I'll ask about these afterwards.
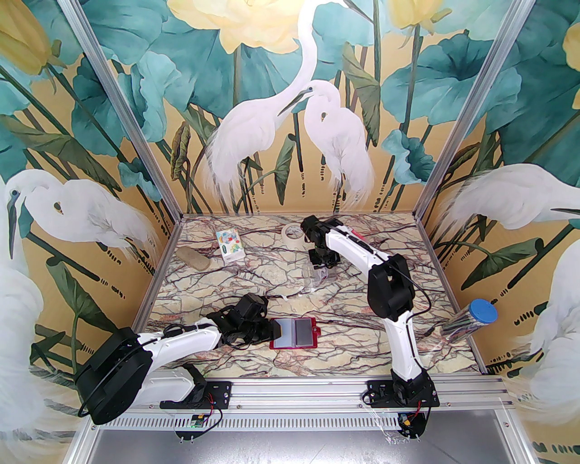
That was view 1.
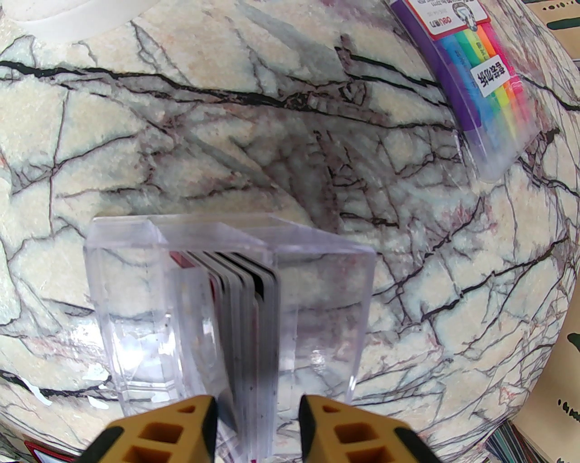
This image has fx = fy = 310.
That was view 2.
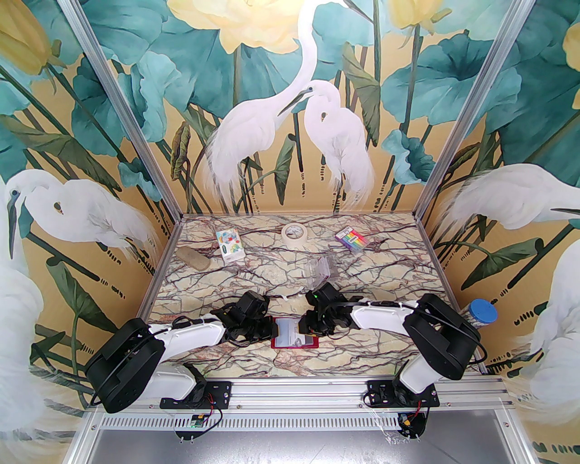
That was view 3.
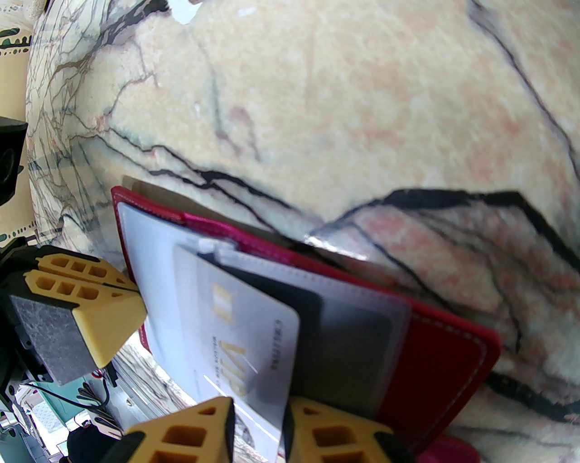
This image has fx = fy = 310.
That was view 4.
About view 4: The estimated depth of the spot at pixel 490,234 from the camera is 0.047m.
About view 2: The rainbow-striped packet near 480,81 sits 0.133m from the camera.
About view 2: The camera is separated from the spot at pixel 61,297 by 0.143m.
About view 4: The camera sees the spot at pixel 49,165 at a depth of 0.256m.
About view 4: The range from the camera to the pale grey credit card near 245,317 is 0.084m.
